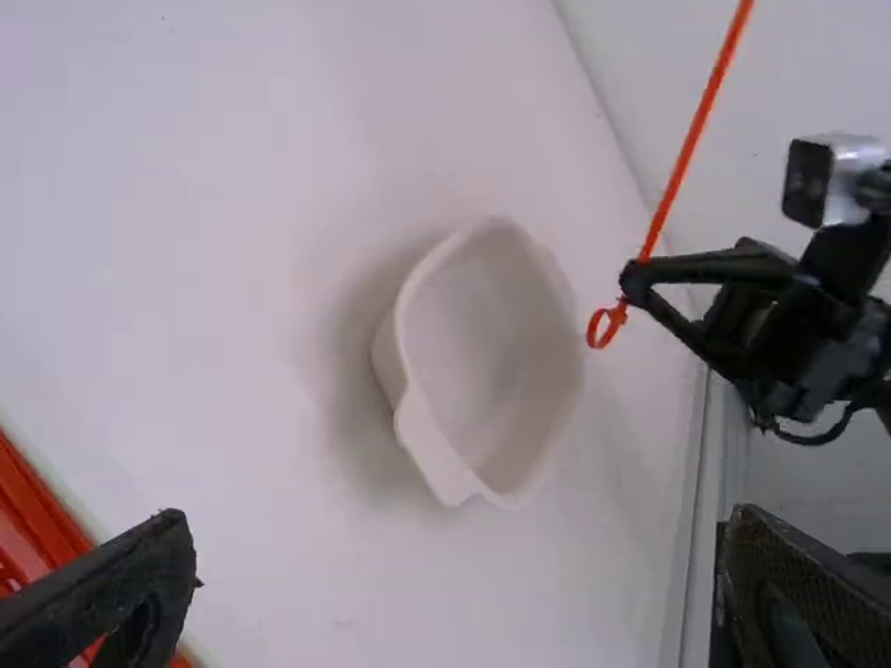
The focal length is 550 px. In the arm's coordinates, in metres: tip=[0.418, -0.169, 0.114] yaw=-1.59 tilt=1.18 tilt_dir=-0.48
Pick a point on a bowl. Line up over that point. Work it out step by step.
Bowl: pixel (481, 362)
Where the gripper would land: (140, 589)
Error right in the image ~ 0.182 m
Error up in the image ~ 0.155 m
Image right, in the arm's axes = (cos(yaw), sin(yaw)) = (cos(-1.59), sin(-1.59)) = (-0.019, -1.000)
Image up, in the arm's axes = (-sin(yaw), cos(yaw)) = (1.000, -0.019)
Move = error right * image right + error up * image up = 0.182 * (-0.019, -1.000) + 0.155 * (1.000, -0.019) = (0.152, -0.185) m
New position = tip + move = (0.418, -0.169) + (0.152, -0.185) = (0.570, -0.354) m
Distance to move = sqrt(0.152**2 + (-0.185)**2) = 0.239 m
Lined up to begin with (within 0.02 m)? 0.239 >= 0.02, so no
